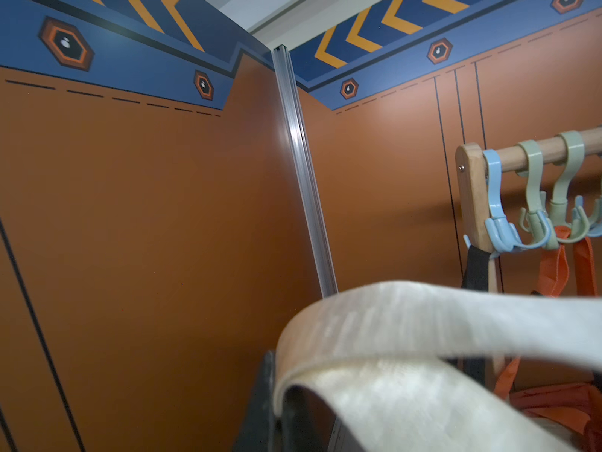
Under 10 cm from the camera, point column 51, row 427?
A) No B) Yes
A
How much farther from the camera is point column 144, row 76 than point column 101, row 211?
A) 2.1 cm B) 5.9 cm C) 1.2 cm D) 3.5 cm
B
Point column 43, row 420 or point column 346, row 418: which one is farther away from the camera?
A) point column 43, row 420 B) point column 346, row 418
A
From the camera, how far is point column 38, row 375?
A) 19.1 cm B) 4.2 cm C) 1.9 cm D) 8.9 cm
A
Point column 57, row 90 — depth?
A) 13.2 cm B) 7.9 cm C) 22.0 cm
C
